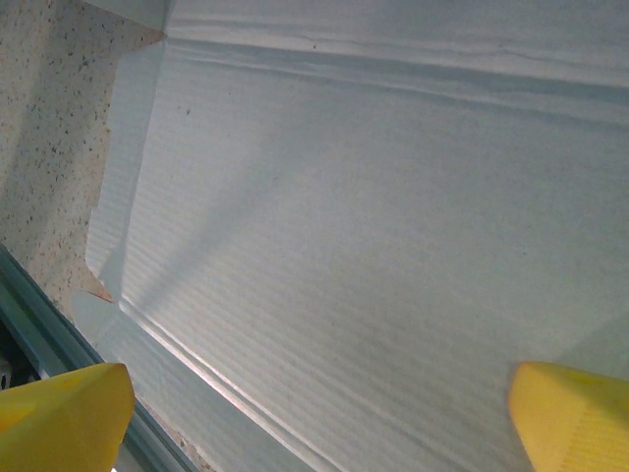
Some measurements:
Q1. Find the distance between the spot at <485, 379> and the camera. (in m)
A1. 0.099 metres.

Q2. What's the camera depth reading for the ribbed white card at <373, 226> (m)?
A2. 0.116 metres.

Q3. If I'm looking through this camera, how far away is the spot at <464, 126> (m)?
A3. 0.101 metres.

Q4. what's the real distance the spot at <45, 76> to the ribbed white card at <373, 226>
(in m)
A4. 0.245 metres.

Q5. What's the depth to the spot at <341, 352> (m)?
A5. 0.122 metres.

